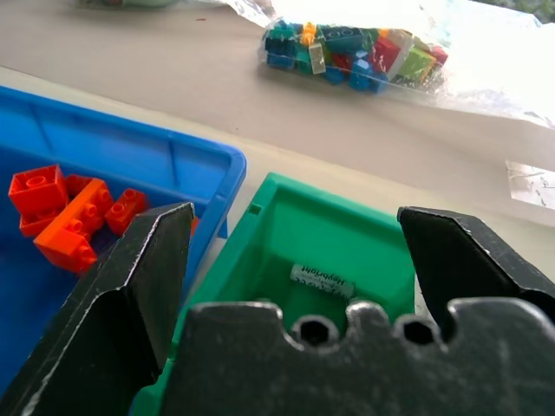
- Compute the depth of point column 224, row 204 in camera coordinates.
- 7.9 inches
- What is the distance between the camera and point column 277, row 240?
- 9.2 inches
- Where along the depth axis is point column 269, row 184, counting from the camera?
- 8.1 inches
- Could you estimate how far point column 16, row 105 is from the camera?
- 9.6 inches
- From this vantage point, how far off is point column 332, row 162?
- 12.7 inches
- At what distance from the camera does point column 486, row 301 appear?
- 2.1 inches
